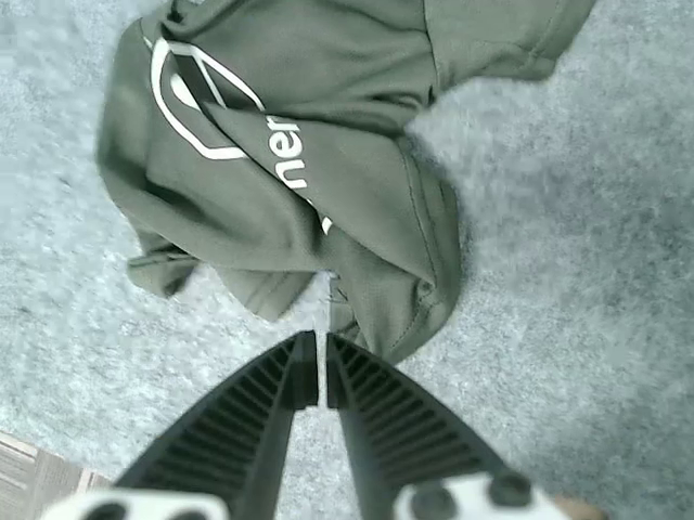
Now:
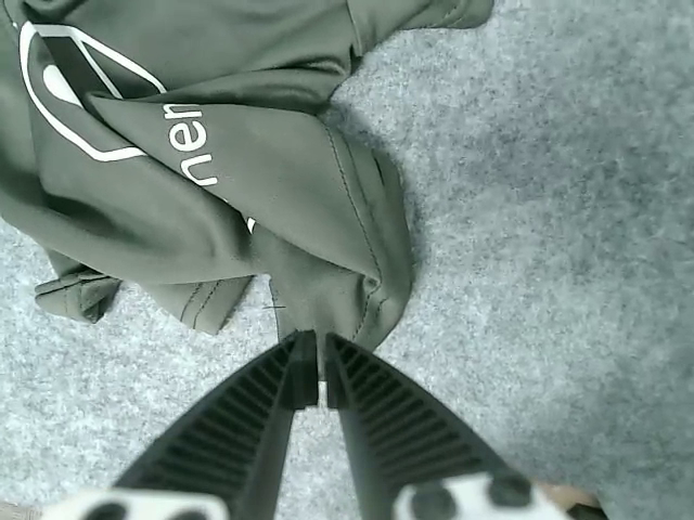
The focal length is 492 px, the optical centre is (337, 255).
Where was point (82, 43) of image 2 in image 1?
[202, 62]
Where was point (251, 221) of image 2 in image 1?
[327, 222]
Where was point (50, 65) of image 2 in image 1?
[177, 76]
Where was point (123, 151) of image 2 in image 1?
[228, 150]
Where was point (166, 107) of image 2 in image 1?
[269, 118]
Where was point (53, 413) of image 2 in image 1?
[113, 378]
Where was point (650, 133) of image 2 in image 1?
[685, 188]
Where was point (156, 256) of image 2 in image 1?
[240, 244]
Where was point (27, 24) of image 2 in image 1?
[161, 41]
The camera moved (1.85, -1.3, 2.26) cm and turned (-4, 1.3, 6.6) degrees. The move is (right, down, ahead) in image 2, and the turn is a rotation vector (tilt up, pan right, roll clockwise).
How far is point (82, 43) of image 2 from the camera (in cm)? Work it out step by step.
Same point in image 1: (202, 62)
Lens distortion: small
Without the rotation = (202, 62) rotated by (4, -1.3, -6.6) degrees = (162, 38)
Parallax in x = 162 − 82 = 80 px
Pixels from centre = 162 − 337 = -175 px
Depth = (focal length × move right − pixels from centre × move ahead) / parallax = (492 × 1.85 − (-175) × 2.26) / 80 = (910.2 − (-395.5)) / 80 = 1305.7 / 80 = 16.3 cm
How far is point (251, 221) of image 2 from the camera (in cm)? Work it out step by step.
Same point in image 1: (327, 222)
Lens distortion: small
Without the rotation = (327, 222) rotated by (4, -1.3, -6.6) degrees = (310, 189)
Parallax in x = 310 − 251 = 59 px
Pixels from centre = 310 − 337 = -27 px
Depth = (focal length × move right − pixels from centre × move ahead) / parallax = (492 × 1.85 − (-27) × 2.26) / 59 = (910.2 − (-61.02)) / 59 = 971.22 / 59 = 16.5 cm
